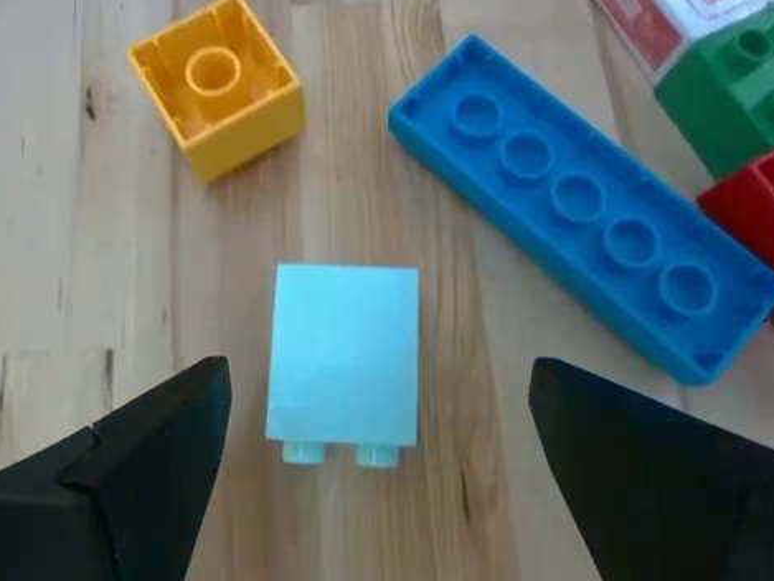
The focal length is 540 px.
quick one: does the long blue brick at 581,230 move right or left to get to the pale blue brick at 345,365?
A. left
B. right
A
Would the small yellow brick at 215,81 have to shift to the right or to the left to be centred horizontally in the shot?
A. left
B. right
B
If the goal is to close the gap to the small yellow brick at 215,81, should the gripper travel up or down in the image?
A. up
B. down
A
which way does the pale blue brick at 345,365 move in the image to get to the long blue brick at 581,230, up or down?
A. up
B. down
A
